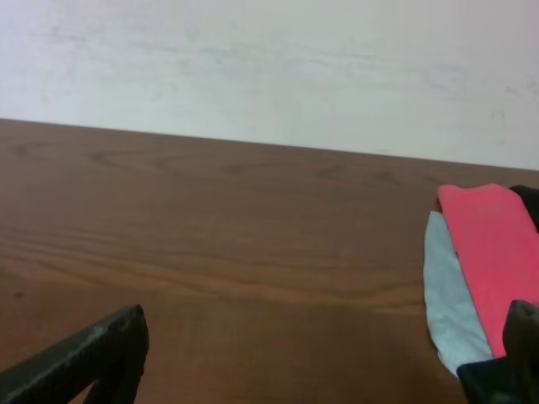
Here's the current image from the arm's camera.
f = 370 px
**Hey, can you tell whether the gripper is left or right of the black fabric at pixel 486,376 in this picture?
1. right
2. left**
2. left

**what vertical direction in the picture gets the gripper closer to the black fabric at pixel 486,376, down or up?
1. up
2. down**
2. down

